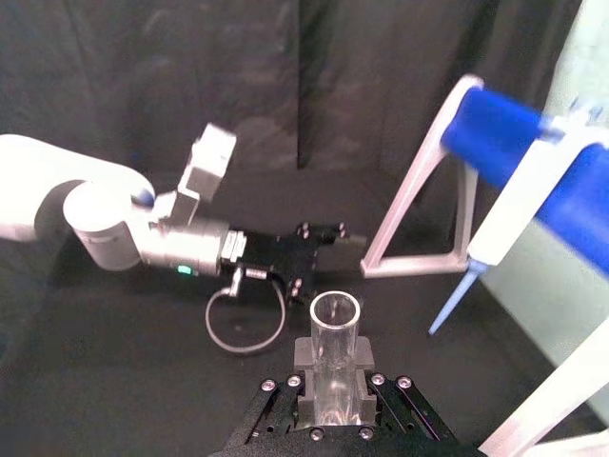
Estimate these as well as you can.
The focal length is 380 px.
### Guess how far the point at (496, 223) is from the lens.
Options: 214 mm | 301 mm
301 mm

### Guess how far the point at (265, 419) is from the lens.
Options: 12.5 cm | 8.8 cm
12.5 cm

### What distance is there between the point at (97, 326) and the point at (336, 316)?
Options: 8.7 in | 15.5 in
15.5 in

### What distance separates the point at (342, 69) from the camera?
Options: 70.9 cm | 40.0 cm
70.9 cm

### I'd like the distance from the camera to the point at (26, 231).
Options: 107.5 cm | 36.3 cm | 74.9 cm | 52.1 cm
36.3 cm

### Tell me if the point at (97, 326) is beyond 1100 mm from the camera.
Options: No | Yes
No

